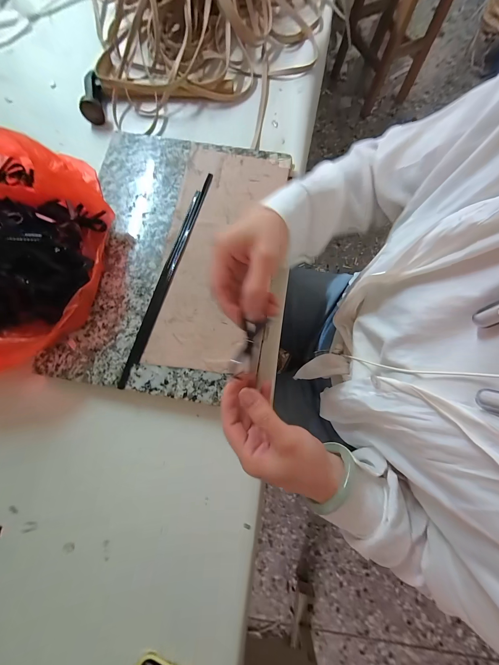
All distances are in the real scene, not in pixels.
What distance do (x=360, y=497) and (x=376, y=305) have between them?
205mm

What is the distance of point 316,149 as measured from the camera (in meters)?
1.291

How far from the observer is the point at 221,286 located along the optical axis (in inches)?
8.95

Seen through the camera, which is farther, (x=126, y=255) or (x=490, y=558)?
(x=126, y=255)

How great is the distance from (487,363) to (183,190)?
39.8 centimetres

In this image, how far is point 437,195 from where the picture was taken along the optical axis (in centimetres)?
21.3

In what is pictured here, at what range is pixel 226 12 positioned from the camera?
38.1cm

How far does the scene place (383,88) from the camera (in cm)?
134.6

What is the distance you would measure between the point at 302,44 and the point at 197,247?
447 millimetres

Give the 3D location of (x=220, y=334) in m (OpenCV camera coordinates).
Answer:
(-0.037, 0.003, 0.306)

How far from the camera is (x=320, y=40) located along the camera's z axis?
436 mm

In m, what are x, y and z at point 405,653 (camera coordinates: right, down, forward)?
(0.557, 1.146, 0.853)

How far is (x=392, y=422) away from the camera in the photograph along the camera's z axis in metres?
0.223

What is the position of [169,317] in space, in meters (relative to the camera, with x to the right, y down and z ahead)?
(-0.103, -0.020, 0.310)

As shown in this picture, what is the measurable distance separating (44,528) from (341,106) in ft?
6.637

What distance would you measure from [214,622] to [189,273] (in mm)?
400

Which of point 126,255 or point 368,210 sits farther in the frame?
point 126,255

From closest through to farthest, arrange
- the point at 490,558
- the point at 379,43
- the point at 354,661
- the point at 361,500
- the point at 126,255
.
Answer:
the point at 490,558
the point at 361,500
the point at 126,255
the point at 354,661
the point at 379,43

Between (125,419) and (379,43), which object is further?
(379,43)

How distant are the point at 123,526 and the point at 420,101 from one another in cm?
214.6

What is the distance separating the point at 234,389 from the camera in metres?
0.238

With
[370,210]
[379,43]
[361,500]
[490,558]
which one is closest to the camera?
[490,558]

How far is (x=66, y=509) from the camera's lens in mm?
295
